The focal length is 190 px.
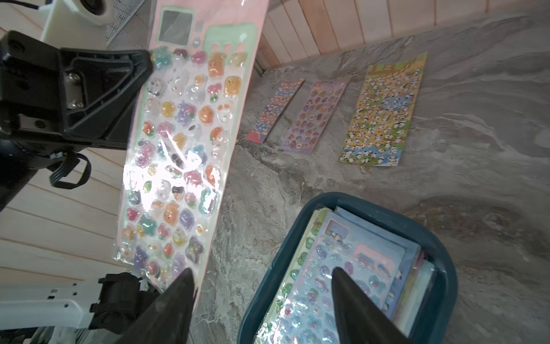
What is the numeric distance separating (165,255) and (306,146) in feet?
1.156

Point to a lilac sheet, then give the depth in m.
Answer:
(317, 114), 0.455 m

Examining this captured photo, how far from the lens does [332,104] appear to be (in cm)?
43.9

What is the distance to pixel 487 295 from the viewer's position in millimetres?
184

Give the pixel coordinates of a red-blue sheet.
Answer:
(275,109)

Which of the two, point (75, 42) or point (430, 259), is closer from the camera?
point (75, 42)

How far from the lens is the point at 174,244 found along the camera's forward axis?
13.4 centimetres

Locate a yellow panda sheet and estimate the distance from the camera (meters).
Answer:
(384,115), 0.343 meters

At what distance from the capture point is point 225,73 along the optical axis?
11.6 cm

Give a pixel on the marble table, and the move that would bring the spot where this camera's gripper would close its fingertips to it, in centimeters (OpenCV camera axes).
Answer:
(476, 134), offset (27.3, -9.3, 15.1)

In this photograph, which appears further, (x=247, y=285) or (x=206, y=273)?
(x=206, y=273)

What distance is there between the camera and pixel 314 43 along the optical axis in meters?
0.582

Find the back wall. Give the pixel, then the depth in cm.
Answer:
(327,23), 51.5 cm

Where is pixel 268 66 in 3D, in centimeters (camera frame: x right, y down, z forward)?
(2.0, -38.4, 77.1)

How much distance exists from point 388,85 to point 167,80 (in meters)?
0.395

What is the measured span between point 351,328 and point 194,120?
0.131 m

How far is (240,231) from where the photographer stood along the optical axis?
0.435 meters

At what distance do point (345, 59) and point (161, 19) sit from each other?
477mm

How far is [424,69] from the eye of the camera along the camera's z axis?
1.095ft

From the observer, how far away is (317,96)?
1.593 feet

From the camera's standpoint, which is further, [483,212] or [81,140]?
[483,212]

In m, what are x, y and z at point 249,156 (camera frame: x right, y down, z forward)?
(-0.043, -0.037, 0.558)
